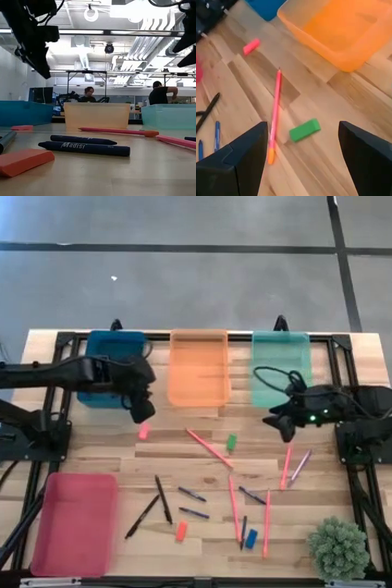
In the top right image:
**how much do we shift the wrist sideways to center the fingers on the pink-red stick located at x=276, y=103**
3.5 cm to the left

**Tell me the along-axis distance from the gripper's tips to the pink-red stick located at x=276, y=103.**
approximately 21.3 cm

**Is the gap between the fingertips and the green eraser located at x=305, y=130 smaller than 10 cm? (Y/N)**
N

